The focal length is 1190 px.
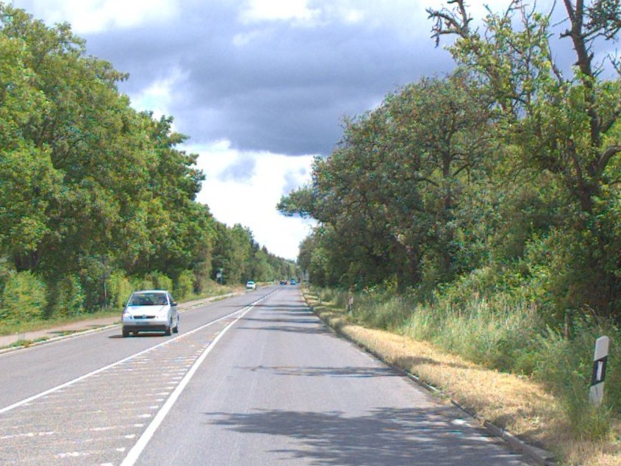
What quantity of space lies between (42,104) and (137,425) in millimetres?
34134

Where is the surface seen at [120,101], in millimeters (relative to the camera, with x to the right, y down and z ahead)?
(-10000, -6570, 62579)

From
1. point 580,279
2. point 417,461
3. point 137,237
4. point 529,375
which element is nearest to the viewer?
point 417,461

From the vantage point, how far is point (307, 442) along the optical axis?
39.3 ft

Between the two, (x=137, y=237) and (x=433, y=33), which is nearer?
(x=433, y=33)

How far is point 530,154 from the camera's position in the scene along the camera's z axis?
22355 mm

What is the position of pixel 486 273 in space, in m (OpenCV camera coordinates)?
(5.72, 1.25, 38.60)

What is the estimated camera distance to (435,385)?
18.6 metres

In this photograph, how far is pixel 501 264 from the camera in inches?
1332

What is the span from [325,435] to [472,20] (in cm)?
1258

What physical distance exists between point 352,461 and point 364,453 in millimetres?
627

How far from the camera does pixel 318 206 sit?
252 feet

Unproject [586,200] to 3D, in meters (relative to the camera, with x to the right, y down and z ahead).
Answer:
(5.21, -0.59, 22.49)

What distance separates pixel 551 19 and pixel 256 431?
13.9m

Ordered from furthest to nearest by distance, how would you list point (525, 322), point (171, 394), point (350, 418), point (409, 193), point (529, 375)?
1. point (409, 193)
2. point (525, 322)
3. point (529, 375)
4. point (171, 394)
5. point (350, 418)

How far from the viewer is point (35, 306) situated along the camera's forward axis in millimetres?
50832

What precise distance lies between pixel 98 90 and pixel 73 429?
1801 inches

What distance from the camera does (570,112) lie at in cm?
2224

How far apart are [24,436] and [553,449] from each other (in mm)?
5384

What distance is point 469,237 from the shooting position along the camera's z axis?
44338 millimetres

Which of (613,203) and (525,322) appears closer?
(613,203)

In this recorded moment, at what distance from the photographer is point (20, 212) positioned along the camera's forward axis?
45.6 meters

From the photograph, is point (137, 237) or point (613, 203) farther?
point (137, 237)
